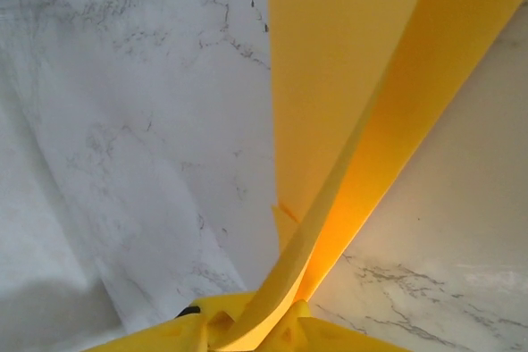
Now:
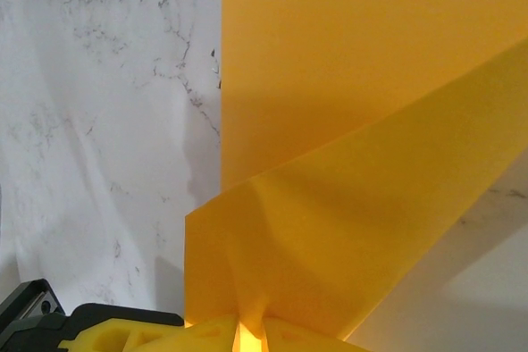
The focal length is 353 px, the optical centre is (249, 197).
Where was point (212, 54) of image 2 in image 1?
[252, 4]
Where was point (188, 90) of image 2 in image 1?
[237, 46]
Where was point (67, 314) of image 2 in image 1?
[164, 305]
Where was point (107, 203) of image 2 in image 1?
[181, 183]
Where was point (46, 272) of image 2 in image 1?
[133, 277]
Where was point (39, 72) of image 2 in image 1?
[87, 96]
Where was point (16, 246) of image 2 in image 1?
[98, 266]
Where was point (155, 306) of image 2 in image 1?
[249, 256]
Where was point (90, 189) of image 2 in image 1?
[161, 179]
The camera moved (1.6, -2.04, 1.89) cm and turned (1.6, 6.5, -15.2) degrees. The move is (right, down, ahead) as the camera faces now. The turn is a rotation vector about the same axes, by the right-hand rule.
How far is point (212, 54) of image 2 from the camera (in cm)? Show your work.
In image 1: (252, 4)
Lens distortion: small
Without the rotation = (252, 4) rotated by (-1.6, -6.5, 15.2) degrees = (261, 19)
Parallax in x = 261 − 212 = 49 px
Pixels from centre = 261 − 249 = 12 px
Depth = (focal length × move right − pixels from centre × move ahead) ÷ parallax = (353 × 1.6 − 12 × 1.89) ÷ 49 = (564.8 − 22.68) ÷ 49 = 542.12 ÷ 49 = 11.1 cm
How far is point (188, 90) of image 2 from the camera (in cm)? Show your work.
In image 1: (237, 46)
Lens distortion: small
Without the rotation = (237, 46) rotated by (-1.6, -6.5, 15.2) degrees = (236, 54)
Parallax in x = 236 − 188 = 48 px
Pixels from centre = 236 − 249 = -13 px
Depth = (focal length × move right − pixels from centre × move ahead) ÷ parallax = (353 × 1.6 − (-13) × 1.89) ÷ 48 = (564.8 − (-24.57)) ÷ 48 = 589.37 ÷ 48 = 12.3 cm
